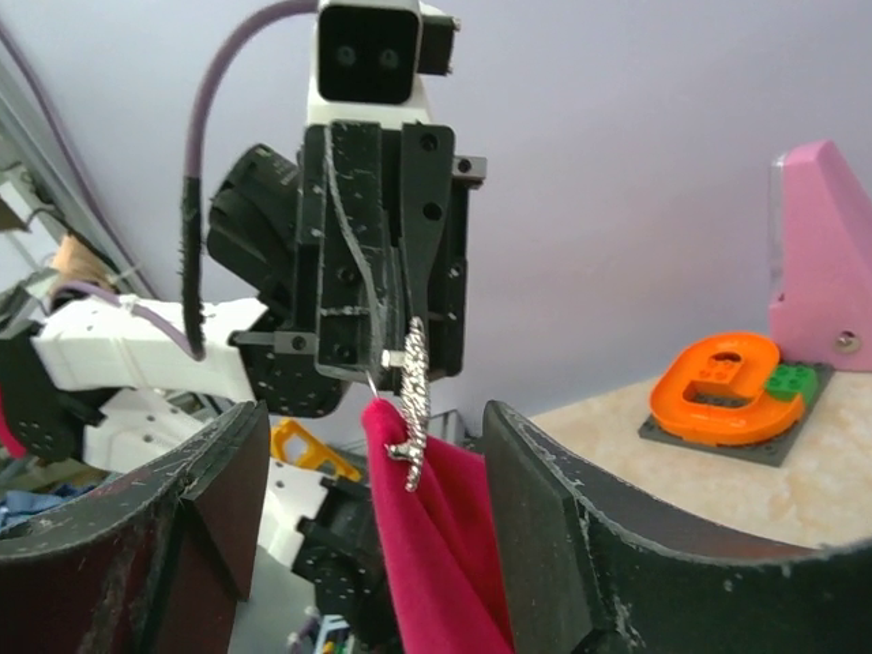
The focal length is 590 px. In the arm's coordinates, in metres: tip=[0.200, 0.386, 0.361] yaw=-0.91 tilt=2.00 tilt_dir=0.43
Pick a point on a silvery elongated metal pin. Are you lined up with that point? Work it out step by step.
Silvery elongated metal pin: at (406, 450)
Spot straight below the gripper: (401, 463)
Offset right in the image ≈ 0.002 m
Offset up in the image ≈ 0.004 m
Image right, in the arm's axes = (cos(yaw), sin(yaw)) = (cos(-0.91), sin(-0.91)) = (0.614, -0.790)
Image up, in the arm's axes = (-sin(yaw), cos(yaw)) = (0.790, 0.614)
Move = offset right × image right + offset up × image up = 0.002 × (0.614, -0.790) + 0.004 × (0.790, 0.614) = (0.004, 0.001) m
Target = tip + move = (0.200, 0.386) + (0.004, 0.001) = (0.204, 0.387) m
Length of the move = √(0.004² + 0.001²) = 0.004 m
Lined up (within 0.02 m)? 0.004 < 0.02, so yes
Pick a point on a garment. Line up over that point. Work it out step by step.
Garment: at (433, 521)
Spot straight below the gripper: (401, 463)
Offset right in the image ≈ -0.004 m
Offset up in the image ≈ 0.013 m (as if seen from straight overhead; perspective puts the point's pixel below the landing spot)
Image right, in the arm's axes = (cos(yaw), sin(yaw)) = (cos(-0.91), sin(-0.91)) = (0.614, -0.790)
Image up, in the arm's axes = (-sin(yaw), cos(yaw)) = (0.790, 0.614)
Move = offset right × image right + offset up × image up = -0.004 × (0.614, -0.790) + 0.013 × (0.790, 0.614) = (0.008, 0.011) m
Target = tip + move = (0.200, 0.386) + (0.008, 0.011) = (0.208, 0.397) m
Length of the move = √(0.008² + 0.011²) = 0.014 m
Lined up already (within 0.02 m)? 0.014 < 0.02, so yes
